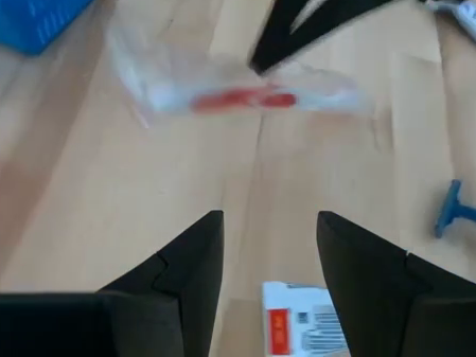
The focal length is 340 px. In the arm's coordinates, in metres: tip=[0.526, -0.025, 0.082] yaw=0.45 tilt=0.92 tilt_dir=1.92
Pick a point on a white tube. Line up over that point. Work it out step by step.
White tube: pixel (297, 320)
Spot straight below the gripper: (242, 289)
Offset right in the image ~ 0.025 m
Offset up in the image ~ -0.015 m
Image right, in the arm's axes = (cos(yaw), sin(yaw)) = (cos(0.45), sin(0.45)) = (0.900, 0.435)
Image up, in the arm's axes = (-sin(yaw), cos(yaw)) = (-0.435, 0.900)
Move = offset right * image right + offset up * image up = 0.025 * (0.900, 0.435) + (-0.015) * (-0.435, 0.900) = (0.029, -0.003) m
Target = tip + move = (0.526, -0.025) + (0.029, -0.003) = (0.555, -0.028) m
Distance to move = sqrt(0.029**2 + (-0.003)**2) = 0.029 m
Lined up before the move (within 0.02 m)? 0.029 >= 0.02, so no
